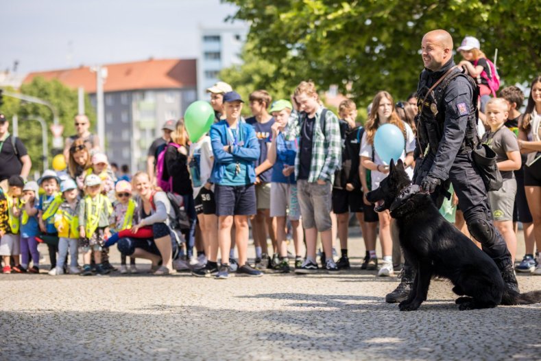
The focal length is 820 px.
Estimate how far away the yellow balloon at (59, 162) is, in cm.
1750.0
